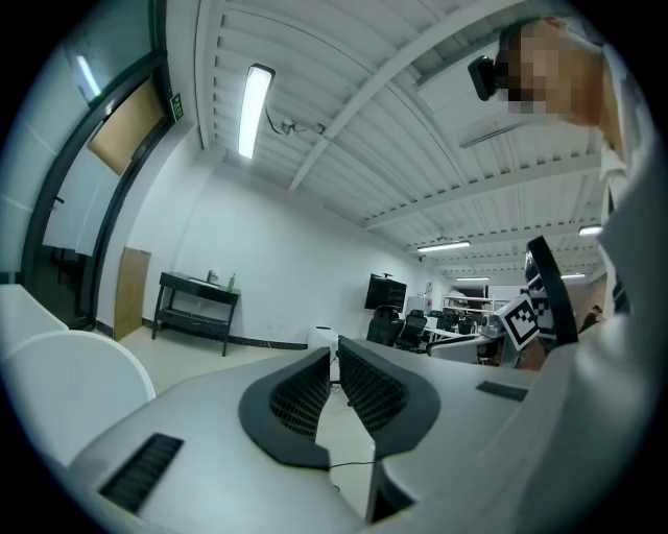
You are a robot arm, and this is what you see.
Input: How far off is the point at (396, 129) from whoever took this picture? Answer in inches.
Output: Around 51.4 inches.
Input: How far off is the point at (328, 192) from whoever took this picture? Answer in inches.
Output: Around 107.1 inches.
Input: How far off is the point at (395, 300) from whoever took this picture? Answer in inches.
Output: Around 130.9 inches.
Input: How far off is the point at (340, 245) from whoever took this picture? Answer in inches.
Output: Around 122.1 inches.
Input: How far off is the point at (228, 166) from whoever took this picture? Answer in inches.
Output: Around 79.0 inches.
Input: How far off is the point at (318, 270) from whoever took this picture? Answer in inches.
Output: Around 111.4 inches.
